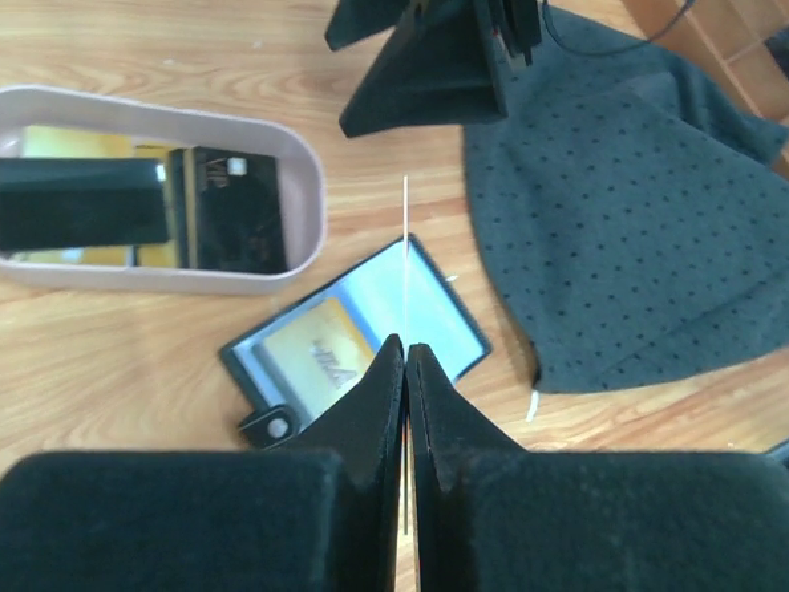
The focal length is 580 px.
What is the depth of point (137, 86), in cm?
36.6
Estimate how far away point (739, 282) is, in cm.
48.4
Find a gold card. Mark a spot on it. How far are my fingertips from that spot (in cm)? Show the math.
Where the fingertips would meet: at (410, 350), depth ≈ 14.9 cm
Gold card: at (318, 352), depth ≈ 35.2 cm
Forward = object depth − fingertip depth = 35.2 − 14.9 = 20.3 cm
Right of the fingertips ≈ -5.7 cm
Down from the fingertips ≈ 2.6 cm
Total distance = √(forward² + right² + down²) = √(20.3² + (-5.7)² + 2.6²) = 21.2 cm
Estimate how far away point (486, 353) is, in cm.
40.1
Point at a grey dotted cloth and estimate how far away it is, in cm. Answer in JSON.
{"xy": [658, 250], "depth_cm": 45.7}
